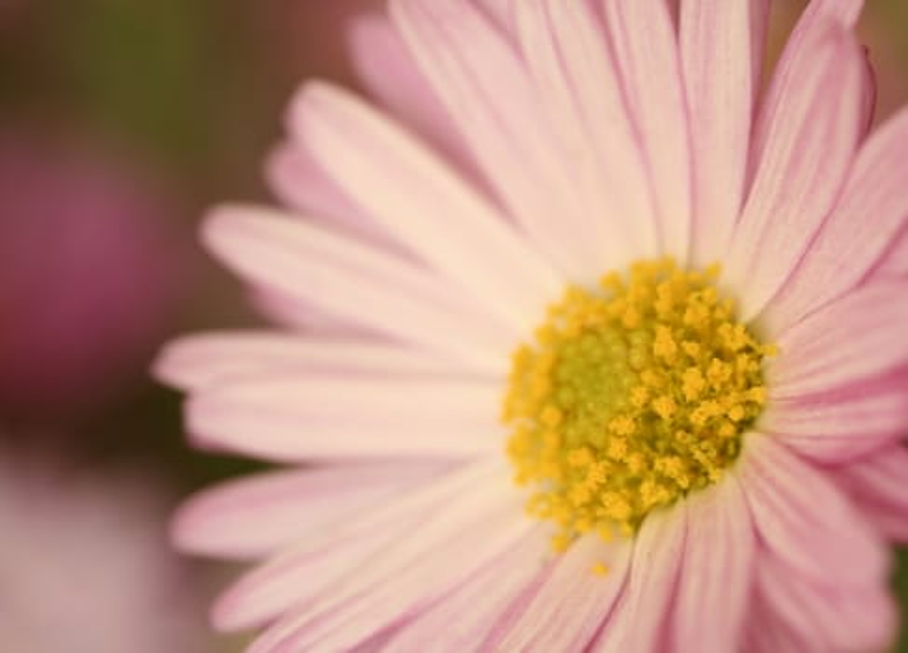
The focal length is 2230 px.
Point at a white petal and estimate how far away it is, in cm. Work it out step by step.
Location: (347, 416)
Edge pixels: (187, 416), (496, 416)
Size in the image = 496 - 187 = 309 px
Real size ≈ 1.6 cm
Depth = focal length × real size / size in the image = 2230 × 1.6 / 309 = 11.5 cm
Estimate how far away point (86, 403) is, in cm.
15.1
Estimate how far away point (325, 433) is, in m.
0.116
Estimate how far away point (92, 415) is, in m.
0.152
